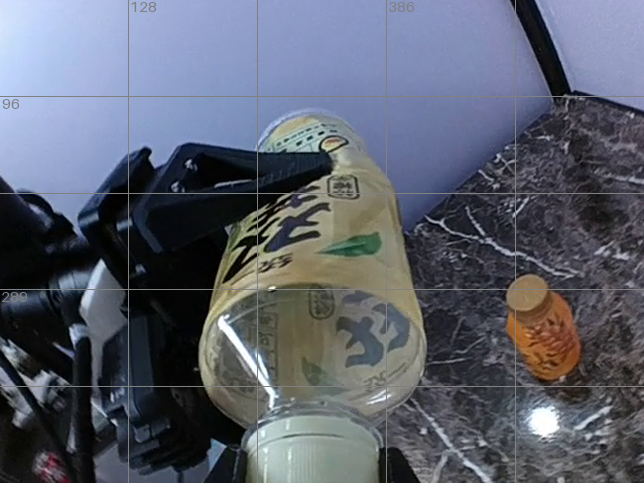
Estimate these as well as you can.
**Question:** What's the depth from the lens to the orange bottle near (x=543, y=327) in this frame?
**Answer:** The distance between the camera and the orange bottle near (x=543, y=327) comes out to 34.9 centimetres.

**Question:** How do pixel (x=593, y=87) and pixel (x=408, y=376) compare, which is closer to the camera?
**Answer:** Looking at pixel (x=593, y=87) and pixel (x=408, y=376), what sits nearer the lens is pixel (x=408, y=376).

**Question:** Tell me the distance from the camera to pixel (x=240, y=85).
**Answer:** Relative to the camera, pixel (x=240, y=85) sits at a depth of 57.7 centimetres.

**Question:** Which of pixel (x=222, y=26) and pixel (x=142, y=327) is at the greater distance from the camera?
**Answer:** Of pixel (x=222, y=26) and pixel (x=142, y=327), the one with the larger depth is pixel (x=222, y=26).

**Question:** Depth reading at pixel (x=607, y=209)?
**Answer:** From the viewpoint of this photo, pixel (x=607, y=209) is 47.9 centimetres away.

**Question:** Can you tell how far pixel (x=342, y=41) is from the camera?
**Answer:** From the look of it, pixel (x=342, y=41) is 58.9 centimetres from the camera.

